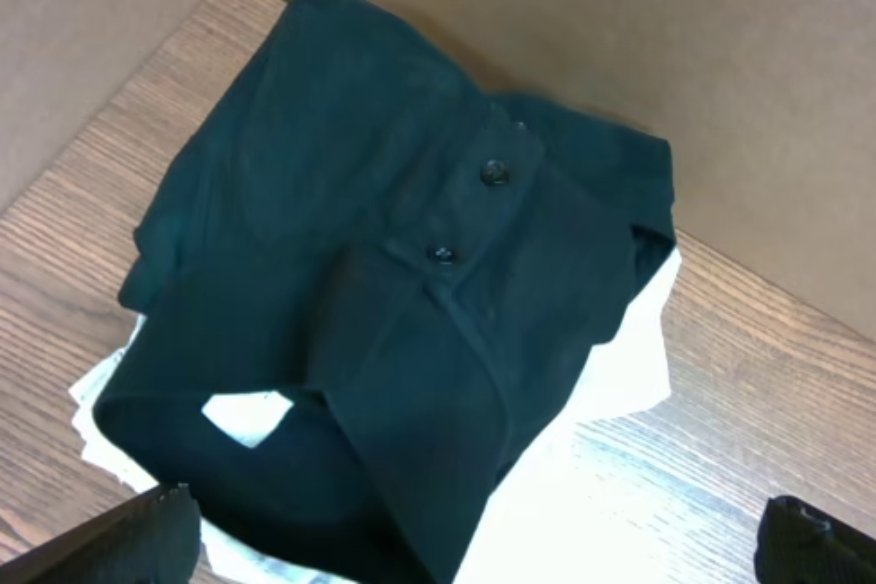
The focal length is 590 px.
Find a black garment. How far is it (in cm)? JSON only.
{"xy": [405, 238], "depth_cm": 22.2}
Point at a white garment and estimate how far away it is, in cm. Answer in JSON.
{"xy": [621, 383], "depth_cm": 33.0}
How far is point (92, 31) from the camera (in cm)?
35.4
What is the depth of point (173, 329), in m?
0.23
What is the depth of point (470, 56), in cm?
38.0
